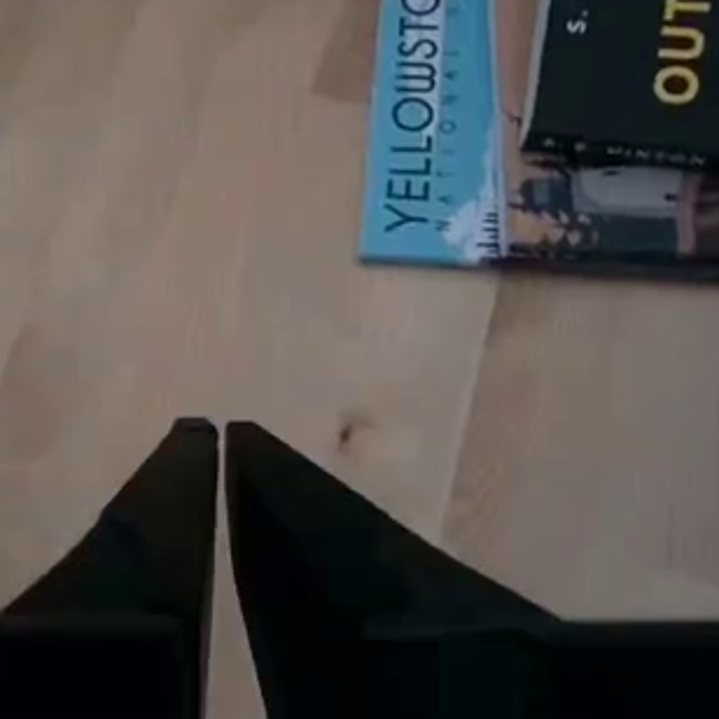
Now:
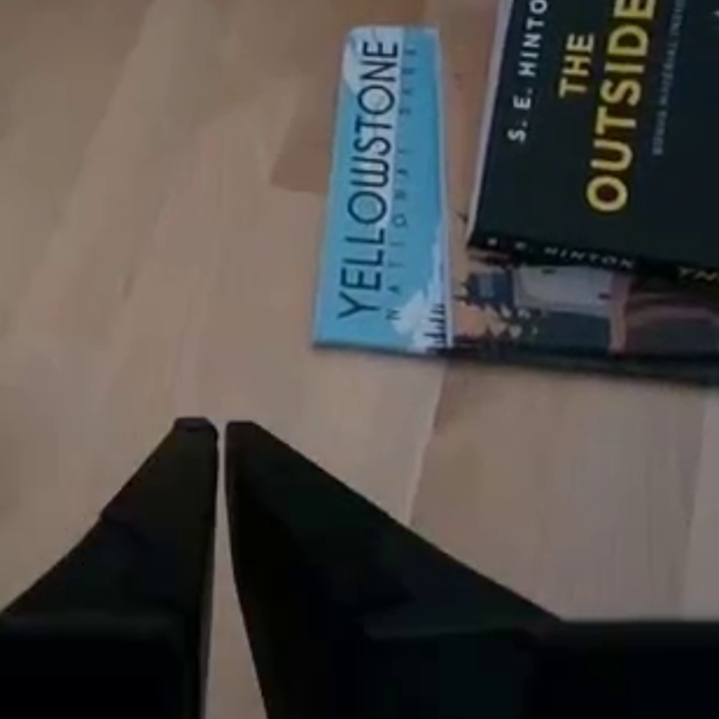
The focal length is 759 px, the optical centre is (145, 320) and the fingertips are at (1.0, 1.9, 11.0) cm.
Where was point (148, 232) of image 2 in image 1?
[184, 152]
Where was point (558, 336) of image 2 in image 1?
[621, 242]
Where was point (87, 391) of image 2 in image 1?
[127, 319]
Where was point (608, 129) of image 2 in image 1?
[678, 15]
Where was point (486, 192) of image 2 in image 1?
[543, 91]
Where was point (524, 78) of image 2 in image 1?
out of view
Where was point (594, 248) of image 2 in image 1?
[661, 145]
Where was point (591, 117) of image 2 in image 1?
[660, 3]
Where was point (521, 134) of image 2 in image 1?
[581, 25]
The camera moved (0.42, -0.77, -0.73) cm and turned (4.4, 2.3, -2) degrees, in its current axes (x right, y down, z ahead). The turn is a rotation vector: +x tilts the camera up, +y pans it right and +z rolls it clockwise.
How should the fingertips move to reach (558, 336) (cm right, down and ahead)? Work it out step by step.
Same point in image 1: (621, 242)
Lens distortion: small, but the parallax is too slight for a reliable depth
Depth ≈ 27.7 cm
Right of the camera = (x − centre x) × depth / focal length = (558 − 145) × 27.7 / 759 = 15.1 cm
Down from the camera = (y − centre y) × depth / focal length = (336 − 320) × 27.7 / 759 = 0.6 cm
Offset = (right, down, depth) − fingertips = (15.1, 0.6, 27.7) − (1.0, 1.9, 11.0) = (14.1, -1.3, 16.7) cm
Between the fingers? no
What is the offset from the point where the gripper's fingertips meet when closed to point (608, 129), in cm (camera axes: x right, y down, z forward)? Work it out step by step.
Same point in image 1: (678, 15)
Lens distortion: small, but the parallax is too slight for a reliable depth
Depth ≈ 28.3 cm
Right of the camera ≈ 17.5 cm
Down from the camera ≈ -7.2 cm
Offset = (right, down, depth) − fingertips = (17.5, -7.2, 28.3) − (1.0, 1.9, 11.0) = (16.5, -9.1, 17.3) cm
Between the fingers? no
